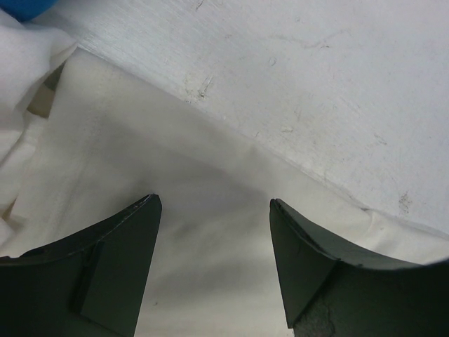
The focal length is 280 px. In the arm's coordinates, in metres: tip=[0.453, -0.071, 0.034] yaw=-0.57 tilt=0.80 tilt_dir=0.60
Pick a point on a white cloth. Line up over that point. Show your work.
White cloth: pixel (33, 49)
Going straight down, the gripper lands at: (204, 196)
Gap right in the image ≈ -0.070 m
Gap up in the image ≈ 0.065 m
Image right, in the arm's axes = (cos(yaw), sin(yaw)) = (cos(-0.57), sin(-0.57)) = (0.842, -0.540)
Image up, in the arm's axes = (-sin(yaw), cos(yaw)) = (0.540, 0.842)
Move = gap right · image right + gap up · image up = -0.070 · (0.842, -0.540) + 0.065 · (0.540, 0.842) = (-0.024, 0.093) m
Goal = tip + move = (0.453, -0.071) + (-0.024, 0.093) = (0.429, 0.022) m
Distance to move = √((-0.024)² + 0.093²) = 0.096 m
Lined up before moving (within 0.02 m)? 0.096 ≥ 0.02, so no
